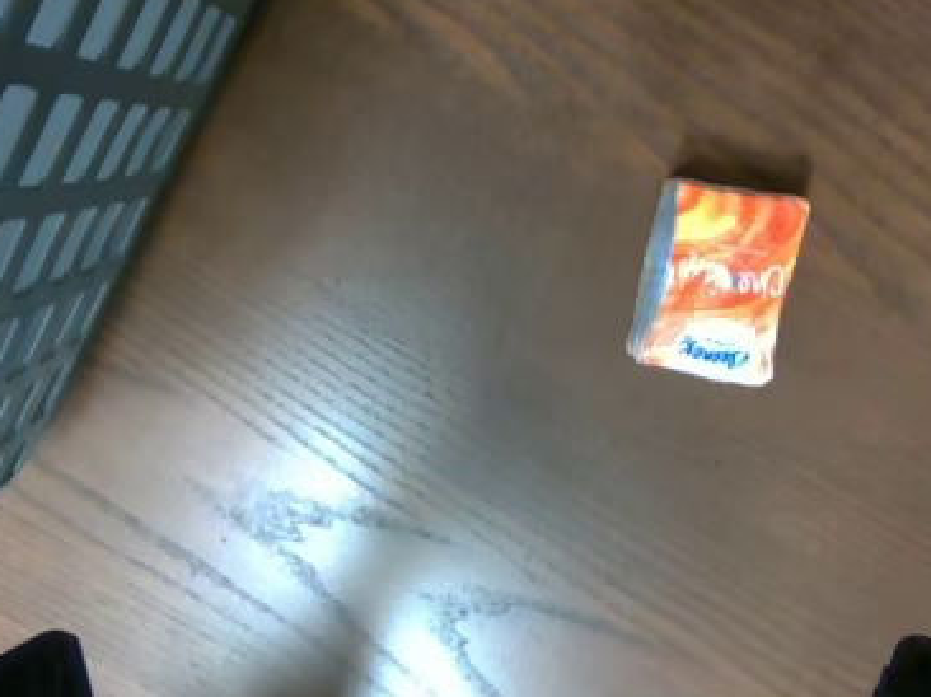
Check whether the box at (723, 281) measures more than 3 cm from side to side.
Yes
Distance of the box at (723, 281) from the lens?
Approx. 32 cm
